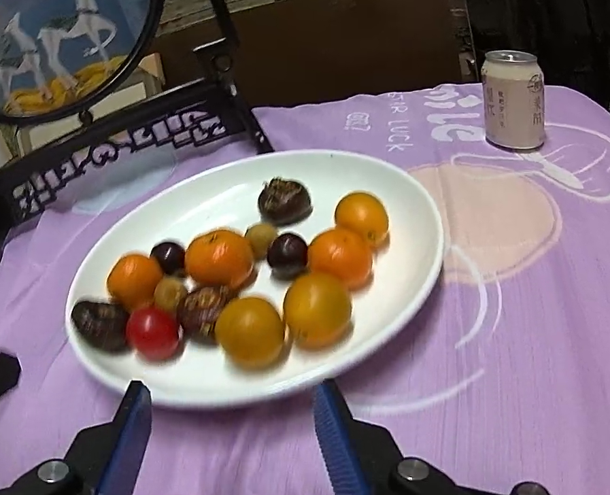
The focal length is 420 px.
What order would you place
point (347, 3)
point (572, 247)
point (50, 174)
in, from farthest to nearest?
1. point (347, 3)
2. point (50, 174)
3. point (572, 247)

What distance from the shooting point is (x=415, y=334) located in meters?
0.224

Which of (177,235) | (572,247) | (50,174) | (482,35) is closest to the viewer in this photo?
(572,247)

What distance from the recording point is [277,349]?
20.6cm

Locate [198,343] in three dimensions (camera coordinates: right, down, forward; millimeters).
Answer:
(-62, 56, 235)

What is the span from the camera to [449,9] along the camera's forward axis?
90.4 centimetres

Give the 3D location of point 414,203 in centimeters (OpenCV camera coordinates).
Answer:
(7.5, -3.0, 27.7)

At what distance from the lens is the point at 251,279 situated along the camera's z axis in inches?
11.11

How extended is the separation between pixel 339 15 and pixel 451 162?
0.807 metres

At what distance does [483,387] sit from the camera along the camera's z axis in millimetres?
186

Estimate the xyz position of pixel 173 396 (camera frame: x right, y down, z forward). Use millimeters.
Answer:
(-59, 68, 175)

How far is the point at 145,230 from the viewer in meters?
0.338

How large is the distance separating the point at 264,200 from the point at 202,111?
0.230 metres

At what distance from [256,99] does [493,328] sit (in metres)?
1.066

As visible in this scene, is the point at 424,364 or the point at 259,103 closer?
the point at 424,364

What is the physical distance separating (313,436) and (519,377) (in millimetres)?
108

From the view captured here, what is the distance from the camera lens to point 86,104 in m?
0.427

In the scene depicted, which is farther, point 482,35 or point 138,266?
point 482,35

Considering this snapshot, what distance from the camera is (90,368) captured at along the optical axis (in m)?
0.197

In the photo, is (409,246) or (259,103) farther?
(259,103)

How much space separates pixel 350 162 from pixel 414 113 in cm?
19.6

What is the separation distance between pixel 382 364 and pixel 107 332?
0.159m

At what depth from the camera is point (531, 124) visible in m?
0.350
